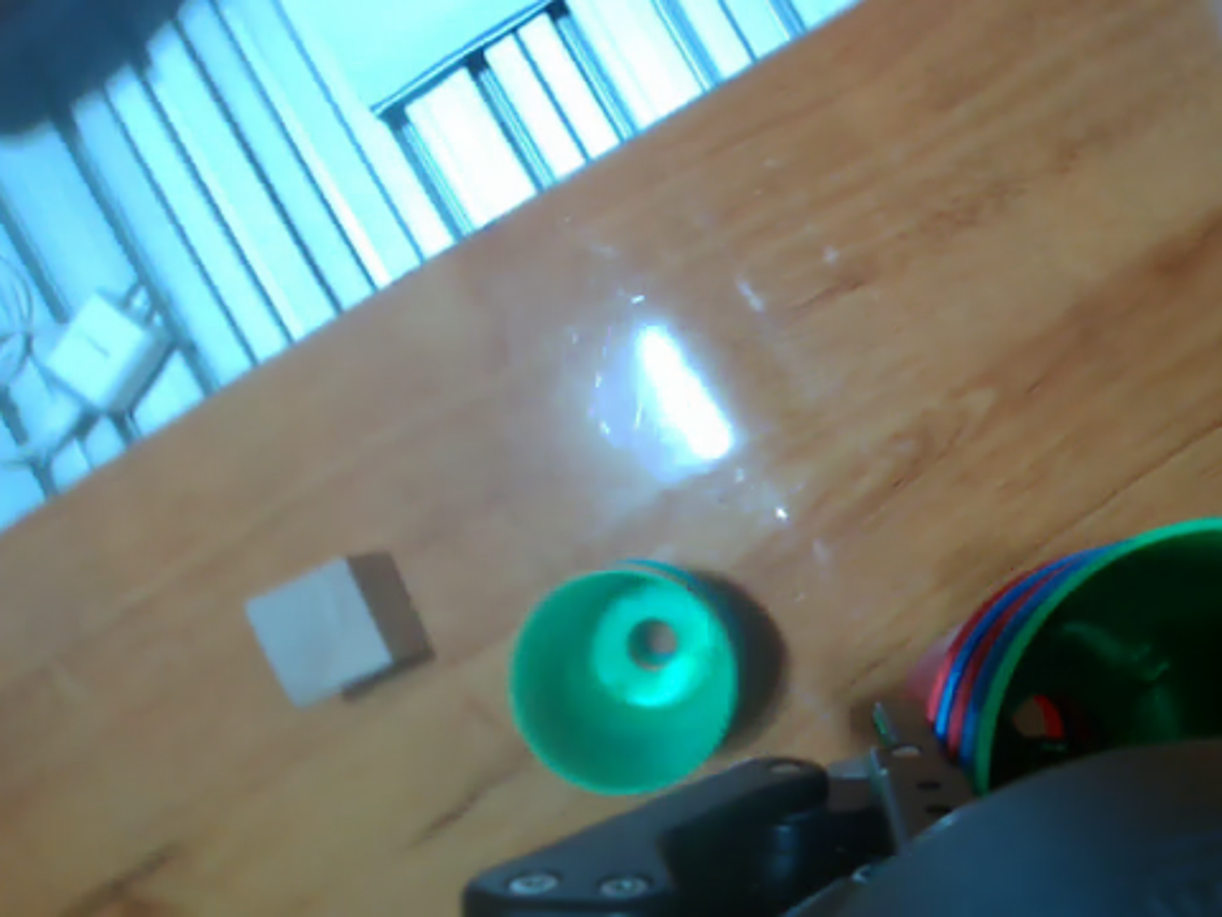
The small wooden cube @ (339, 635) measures 6 centimeters across.
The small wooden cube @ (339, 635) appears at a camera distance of 48 centimeters.
